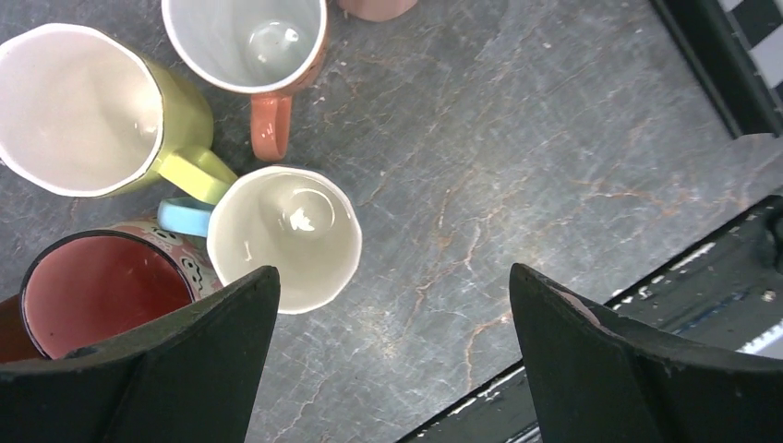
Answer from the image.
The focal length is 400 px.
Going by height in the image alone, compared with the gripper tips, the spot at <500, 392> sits lower.
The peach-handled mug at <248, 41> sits 234 mm from the gripper's fingertips.
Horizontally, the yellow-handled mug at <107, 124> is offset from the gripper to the left.
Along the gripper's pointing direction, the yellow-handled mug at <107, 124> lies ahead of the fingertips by 137 mm.
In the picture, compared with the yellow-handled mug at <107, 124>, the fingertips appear lower.
